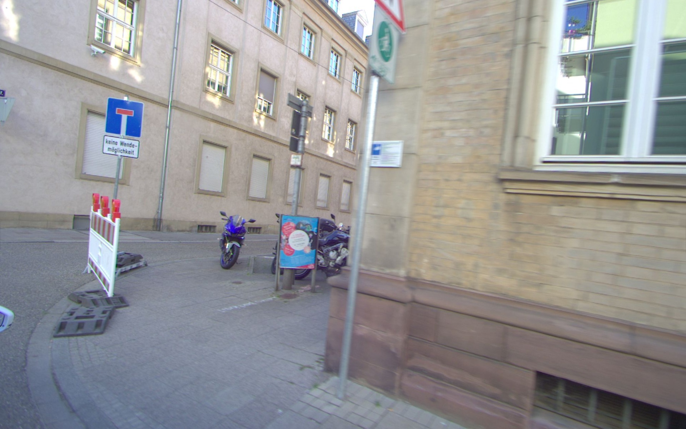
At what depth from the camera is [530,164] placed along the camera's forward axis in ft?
8.27

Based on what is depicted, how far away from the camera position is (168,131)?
13863mm

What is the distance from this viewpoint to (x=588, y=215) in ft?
7.50

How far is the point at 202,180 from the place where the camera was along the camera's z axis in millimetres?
15403

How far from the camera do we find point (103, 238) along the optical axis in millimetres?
5222

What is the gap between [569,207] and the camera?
7.67ft

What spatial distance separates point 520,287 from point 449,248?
553mm

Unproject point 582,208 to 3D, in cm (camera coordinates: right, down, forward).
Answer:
(156, -9, 231)

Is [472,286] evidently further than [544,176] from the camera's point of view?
Yes

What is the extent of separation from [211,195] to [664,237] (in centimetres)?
1566

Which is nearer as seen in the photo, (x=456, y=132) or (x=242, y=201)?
(x=456, y=132)

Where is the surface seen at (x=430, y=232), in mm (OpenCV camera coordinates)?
(694, 66, 2850)

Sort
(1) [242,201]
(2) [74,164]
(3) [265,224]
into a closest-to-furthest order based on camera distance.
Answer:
(2) [74,164]
(1) [242,201]
(3) [265,224]

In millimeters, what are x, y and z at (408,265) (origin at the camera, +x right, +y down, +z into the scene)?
(524, 327, 2906)

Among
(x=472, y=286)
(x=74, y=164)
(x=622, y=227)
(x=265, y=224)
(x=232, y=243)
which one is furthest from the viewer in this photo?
(x=265, y=224)

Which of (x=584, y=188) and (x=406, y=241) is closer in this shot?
(x=584, y=188)

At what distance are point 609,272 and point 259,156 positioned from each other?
1715cm

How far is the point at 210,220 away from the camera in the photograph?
51.7ft

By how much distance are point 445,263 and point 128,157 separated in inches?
229

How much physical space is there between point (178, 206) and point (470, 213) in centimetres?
1405

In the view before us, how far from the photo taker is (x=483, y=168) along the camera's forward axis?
8.65ft

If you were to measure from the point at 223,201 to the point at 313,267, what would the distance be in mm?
11501

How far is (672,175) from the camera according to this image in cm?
223
